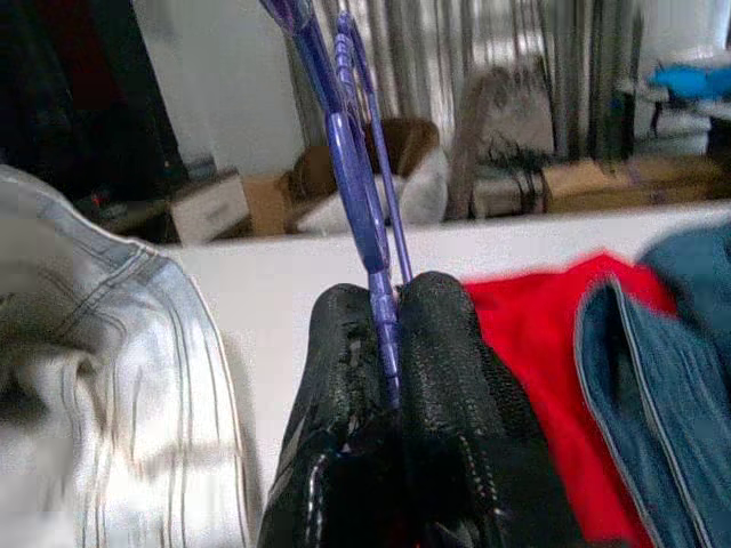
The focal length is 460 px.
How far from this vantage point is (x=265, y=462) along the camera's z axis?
9.84 inches

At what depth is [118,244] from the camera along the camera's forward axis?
0.887ft

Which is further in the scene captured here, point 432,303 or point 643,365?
point 643,365

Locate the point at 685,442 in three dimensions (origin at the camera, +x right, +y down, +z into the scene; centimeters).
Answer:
(12.4, 6.8, 17.9)

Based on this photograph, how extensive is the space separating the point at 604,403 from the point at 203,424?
19.4 cm

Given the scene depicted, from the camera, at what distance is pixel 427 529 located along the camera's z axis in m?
0.058

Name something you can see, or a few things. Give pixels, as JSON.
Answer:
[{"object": "purple hanger", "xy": [356, 171]}]

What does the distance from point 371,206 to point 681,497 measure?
0.552ft

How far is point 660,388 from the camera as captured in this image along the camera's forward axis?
192 millimetres

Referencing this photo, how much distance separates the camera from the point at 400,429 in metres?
0.064

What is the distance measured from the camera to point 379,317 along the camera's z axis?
8.3 cm

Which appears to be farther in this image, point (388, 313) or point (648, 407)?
point (648, 407)

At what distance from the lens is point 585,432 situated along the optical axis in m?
0.196

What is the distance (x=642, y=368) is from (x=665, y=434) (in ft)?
0.089

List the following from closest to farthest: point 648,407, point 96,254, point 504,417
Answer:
1. point 504,417
2. point 648,407
3. point 96,254

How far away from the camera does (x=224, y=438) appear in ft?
0.773

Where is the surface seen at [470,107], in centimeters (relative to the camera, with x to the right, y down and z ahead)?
(26.4, -41.3, 118.2)

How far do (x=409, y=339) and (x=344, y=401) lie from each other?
0.052 feet
